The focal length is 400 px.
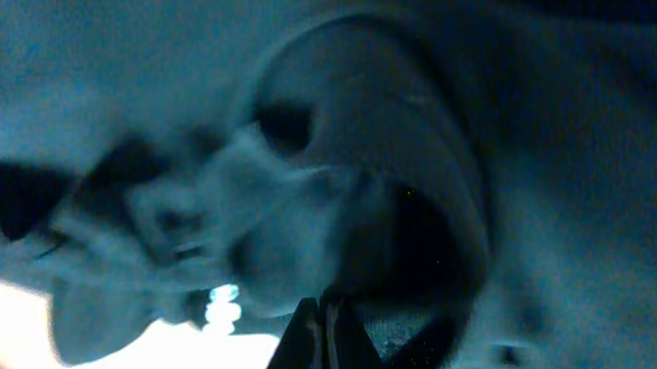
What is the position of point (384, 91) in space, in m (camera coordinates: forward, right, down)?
(0.103, 0.014, -0.024)

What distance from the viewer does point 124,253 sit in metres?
0.148

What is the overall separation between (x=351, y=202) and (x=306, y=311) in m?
0.034

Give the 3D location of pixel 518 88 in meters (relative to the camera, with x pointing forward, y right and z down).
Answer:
(0.109, 0.051, -0.026)

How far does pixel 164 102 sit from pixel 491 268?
0.125m

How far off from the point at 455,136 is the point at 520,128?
0.021m

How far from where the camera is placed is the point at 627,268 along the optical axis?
12.0cm

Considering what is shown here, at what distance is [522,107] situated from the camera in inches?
4.35

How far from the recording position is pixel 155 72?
0.138m

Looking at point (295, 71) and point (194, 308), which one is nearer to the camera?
point (295, 71)

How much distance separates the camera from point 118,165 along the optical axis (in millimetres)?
154

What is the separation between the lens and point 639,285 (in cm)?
12.1

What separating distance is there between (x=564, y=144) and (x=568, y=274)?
4.3 cm

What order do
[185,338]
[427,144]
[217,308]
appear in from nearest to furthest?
1. [427,144]
2. [217,308]
3. [185,338]

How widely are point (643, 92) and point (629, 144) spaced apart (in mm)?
14

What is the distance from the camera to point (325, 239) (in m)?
0.114

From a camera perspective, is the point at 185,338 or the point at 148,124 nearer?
the point at 148,124

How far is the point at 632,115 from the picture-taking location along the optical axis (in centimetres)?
10.5

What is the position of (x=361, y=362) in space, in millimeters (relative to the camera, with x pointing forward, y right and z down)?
(66, 5, 29)

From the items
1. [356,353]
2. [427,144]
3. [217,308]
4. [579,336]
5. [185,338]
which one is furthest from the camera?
[185,338]

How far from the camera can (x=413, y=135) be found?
0.101 meters

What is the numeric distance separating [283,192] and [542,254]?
0.083m

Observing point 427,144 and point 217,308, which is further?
point 217,308
